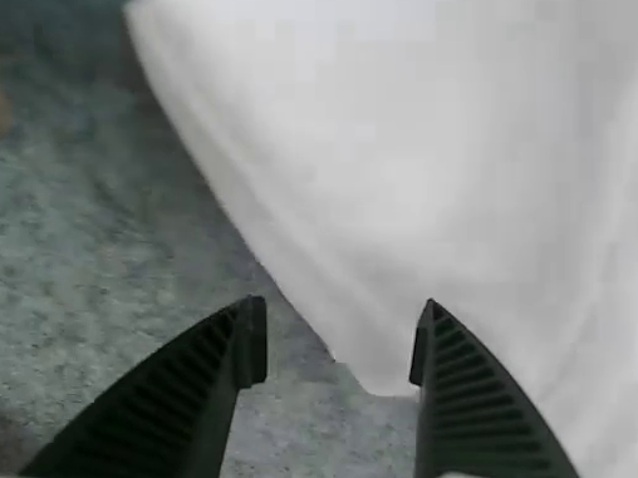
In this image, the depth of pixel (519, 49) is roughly 11.4 centimeters.
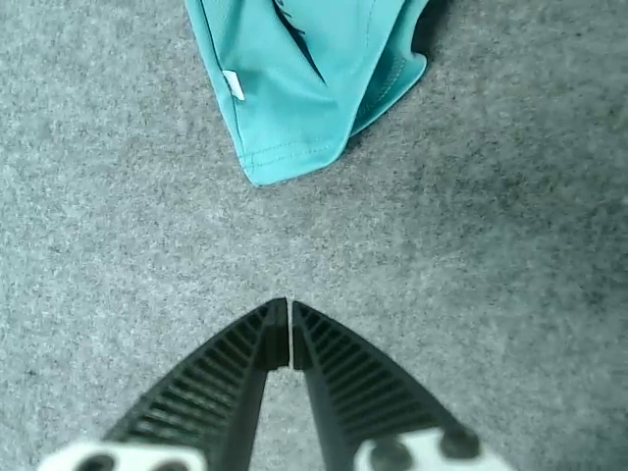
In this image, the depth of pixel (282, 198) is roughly 24.1 centimeters.
